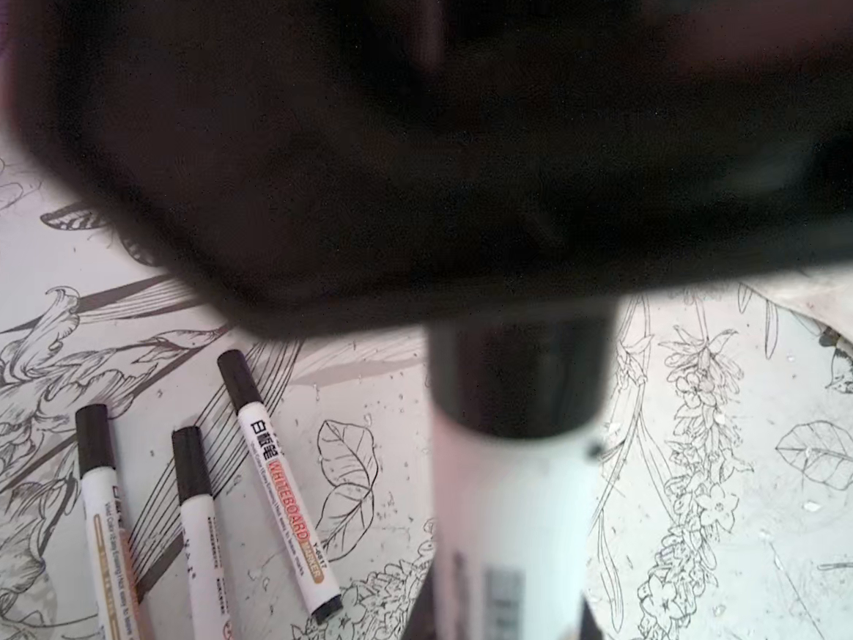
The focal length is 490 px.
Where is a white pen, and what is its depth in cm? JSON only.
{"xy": [319, 587], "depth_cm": 21.6}
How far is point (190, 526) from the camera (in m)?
0.228
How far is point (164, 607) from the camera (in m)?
0.223
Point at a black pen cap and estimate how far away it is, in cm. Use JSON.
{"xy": [236, 373], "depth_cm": 26.7}
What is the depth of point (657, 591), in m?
0.229
